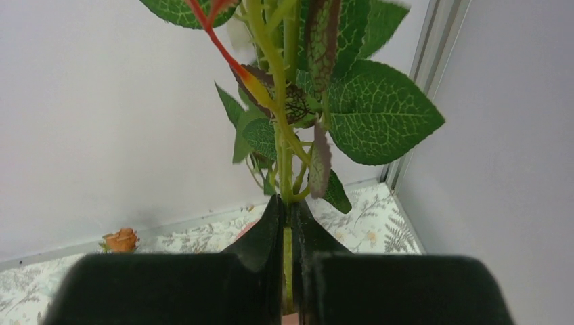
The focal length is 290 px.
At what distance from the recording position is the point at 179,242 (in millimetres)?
543

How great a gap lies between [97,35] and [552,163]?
0.449 meters

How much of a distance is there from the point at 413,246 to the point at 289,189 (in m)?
0.453

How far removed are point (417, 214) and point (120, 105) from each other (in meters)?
0.498

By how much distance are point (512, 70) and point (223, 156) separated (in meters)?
0.373

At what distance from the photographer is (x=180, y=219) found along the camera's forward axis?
0.561 metres

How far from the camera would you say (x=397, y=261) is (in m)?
0.033

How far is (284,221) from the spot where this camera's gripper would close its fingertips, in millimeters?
38

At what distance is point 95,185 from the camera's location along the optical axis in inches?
17.59

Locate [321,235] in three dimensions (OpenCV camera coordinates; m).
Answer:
(0.010, 0.022, 0.093)

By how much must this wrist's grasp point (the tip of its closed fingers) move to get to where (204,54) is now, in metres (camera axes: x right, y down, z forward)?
(-0.096, -0.144, 0.179)

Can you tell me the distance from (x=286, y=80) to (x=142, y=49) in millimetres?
282

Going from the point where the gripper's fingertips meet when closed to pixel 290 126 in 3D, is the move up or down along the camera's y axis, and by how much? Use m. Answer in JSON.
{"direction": "up", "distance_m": 0.032}

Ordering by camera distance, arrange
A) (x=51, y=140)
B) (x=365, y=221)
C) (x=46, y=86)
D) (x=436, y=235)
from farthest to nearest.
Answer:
(x=365, y=221) → (x=436, y=235) → (x=51, y=140) → (x=46, y=86)

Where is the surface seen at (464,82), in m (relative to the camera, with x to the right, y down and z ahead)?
(0.207, -0.099, 0.344)

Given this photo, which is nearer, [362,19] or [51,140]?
[362,19]

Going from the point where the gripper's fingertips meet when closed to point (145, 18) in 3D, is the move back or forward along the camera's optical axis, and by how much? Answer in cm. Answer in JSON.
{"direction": "forward", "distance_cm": 14.1}

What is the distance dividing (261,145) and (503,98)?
28.7cm

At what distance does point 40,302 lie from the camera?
494 millimetres

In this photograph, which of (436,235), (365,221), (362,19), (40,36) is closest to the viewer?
(362,19)

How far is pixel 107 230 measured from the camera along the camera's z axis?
54.0cm

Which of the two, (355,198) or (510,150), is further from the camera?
(355,198)

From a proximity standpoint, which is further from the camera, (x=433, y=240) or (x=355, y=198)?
(x=355, y=198)

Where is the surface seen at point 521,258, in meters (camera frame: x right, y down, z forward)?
(0.253, 0.101, 0.316)

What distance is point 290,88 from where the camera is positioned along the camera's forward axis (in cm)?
9.6

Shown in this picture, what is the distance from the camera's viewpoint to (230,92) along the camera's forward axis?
0.373m

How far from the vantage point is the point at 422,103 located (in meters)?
0.087
